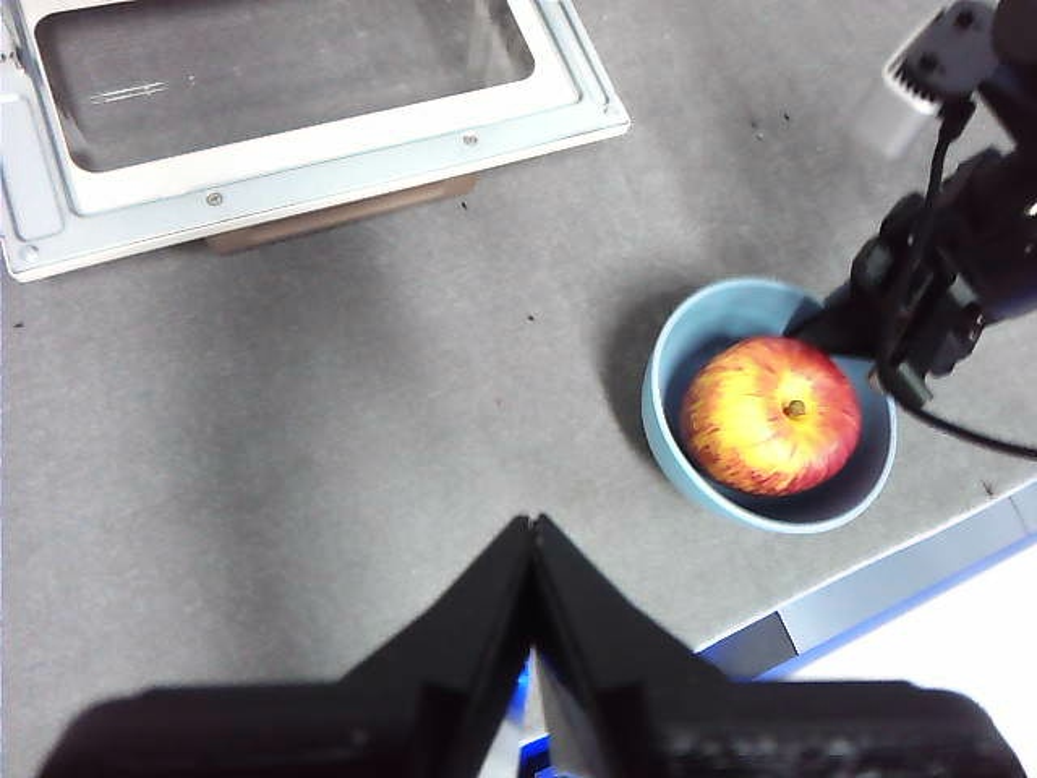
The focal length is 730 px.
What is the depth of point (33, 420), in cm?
32.4
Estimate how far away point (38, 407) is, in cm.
32.5
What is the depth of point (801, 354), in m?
0.330
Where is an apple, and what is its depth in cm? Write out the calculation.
Location: (772, 409)
Endpoints: (709, 361), (832, 473)
Span in pixels = sqrt((832 - 709)^2 + (473 - 361)^2) = 166 px
Actual span: about 7.2 cm
Distance from the camera = focal length * actual span / span in pixels = 730 * 7.2 / 166 = 31.7 cm
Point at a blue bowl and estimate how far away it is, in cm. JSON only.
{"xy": [729, 312], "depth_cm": 35.5}
